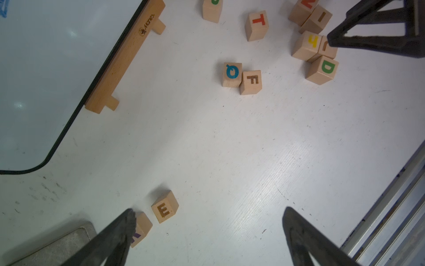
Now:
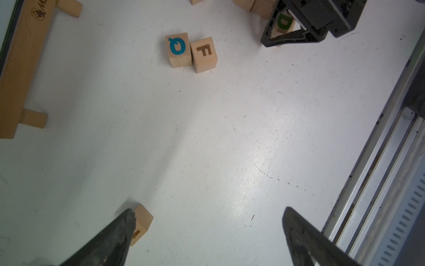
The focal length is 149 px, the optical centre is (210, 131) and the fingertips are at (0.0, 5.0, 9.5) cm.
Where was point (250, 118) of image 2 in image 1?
[278, 142]
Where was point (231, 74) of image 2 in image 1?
[269, 101]
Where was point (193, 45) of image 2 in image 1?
[245, 73]
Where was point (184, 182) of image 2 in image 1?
[211, 182]
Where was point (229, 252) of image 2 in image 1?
[236, 257]
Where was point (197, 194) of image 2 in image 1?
[219, 196]
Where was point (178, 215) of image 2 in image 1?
[200, 210]
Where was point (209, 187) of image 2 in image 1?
[230, 193]
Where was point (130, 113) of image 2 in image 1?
[180, 114]
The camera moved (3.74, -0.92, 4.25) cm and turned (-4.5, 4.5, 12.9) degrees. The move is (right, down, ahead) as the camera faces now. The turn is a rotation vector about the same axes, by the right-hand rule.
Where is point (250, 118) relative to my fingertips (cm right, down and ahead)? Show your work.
Match in image 1: (278, 142)
Lens distortion: small
With the camera's turn undone = (278, 142) rotated by (4.5, -4.5, -12.9) degrees = (264, 117)
Parallax in x = 264 - 250 = 14 px
Pixels from centre = 264 - 210 = 54 px
Depth = (focal length * move right - pixels from centre * move ahead) / parallax = (149 * 3.74 - 54 * 4.25) / 14 = (557.26 - 229.5) / 14 = 327.76 / 14 = 23.4 cm
Right of the camera ≈ 6.3 cm
Down from the camera ≈ -1.8 cm
From the fingertips = (right, down, depth) - fingertips = (6.3, -1.8, 23.4) - (0.0, 5.0, 9.5) = (6.3, -6.8, 13.9) cm
Between the fingers? no
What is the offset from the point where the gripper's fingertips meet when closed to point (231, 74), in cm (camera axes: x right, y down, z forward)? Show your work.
Match in image 1: (269, 101)
Lens distortion: small
With the camera's turn undone = (269, 101) rotated by (4.5, -4.5, -12.9) degrees = (248, 78)
Parallax in x = 248 - 231 = 17 px
Pixels from centre = 248 - 210 = 38 px
Depth = (focal length * move right - pixels from centre * move ahead) / parallax = (149 * 3.74 - 38 * 4.25) / 17 = (557.26 - 161.5) / 17 = 395.76 / 17 = 23.3 cm
Right of the camera ≈ 3.4 cm
Down from the camera ≈ -8.3 cm
From the fingertips = (right, down, depth) - fingertips = (3.4, -8.3, 23.3) - (0.0, 5.0, 9.5) = (3.4, -13.3, 13.8) cm
Between the fingers? no
